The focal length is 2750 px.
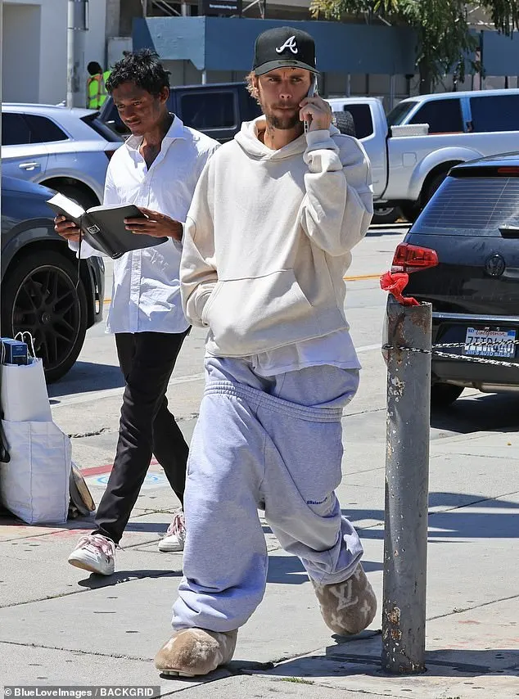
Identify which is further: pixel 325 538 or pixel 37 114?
pixel 37 114

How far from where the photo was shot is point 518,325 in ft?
54.7

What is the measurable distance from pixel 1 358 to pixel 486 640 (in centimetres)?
450

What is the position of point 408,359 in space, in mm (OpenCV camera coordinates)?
(443, 31, 8211)

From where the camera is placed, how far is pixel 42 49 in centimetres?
6087

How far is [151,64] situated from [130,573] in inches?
83.2

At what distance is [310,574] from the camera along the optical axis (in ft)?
28.9

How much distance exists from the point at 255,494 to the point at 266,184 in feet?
3.11

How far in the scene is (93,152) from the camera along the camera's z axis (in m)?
36.3

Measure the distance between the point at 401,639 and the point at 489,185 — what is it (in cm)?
961

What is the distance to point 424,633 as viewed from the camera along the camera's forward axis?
27.3 feet

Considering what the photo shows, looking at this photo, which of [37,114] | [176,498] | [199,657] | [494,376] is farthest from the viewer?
[37,114]

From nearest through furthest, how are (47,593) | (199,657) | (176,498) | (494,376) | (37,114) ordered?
1. (199,657)
2. (47,593)
3. (176,498)
4. (494,376)
5. (37,114)

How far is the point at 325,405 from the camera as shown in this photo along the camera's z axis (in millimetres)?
8367

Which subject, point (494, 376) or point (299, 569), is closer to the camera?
point (299, 569)

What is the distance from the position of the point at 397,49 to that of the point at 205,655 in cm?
6329

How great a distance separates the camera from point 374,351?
2223 centimetres

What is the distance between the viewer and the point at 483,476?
48.3 feet

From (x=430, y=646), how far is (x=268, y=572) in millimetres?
2136

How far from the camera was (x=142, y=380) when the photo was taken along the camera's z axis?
1095 cm

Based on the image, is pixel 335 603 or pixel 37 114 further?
pixel 37 114

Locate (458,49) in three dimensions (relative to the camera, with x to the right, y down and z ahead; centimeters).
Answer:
(508, -768, 7050)

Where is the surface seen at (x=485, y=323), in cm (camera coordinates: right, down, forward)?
(139, -16, 1692)
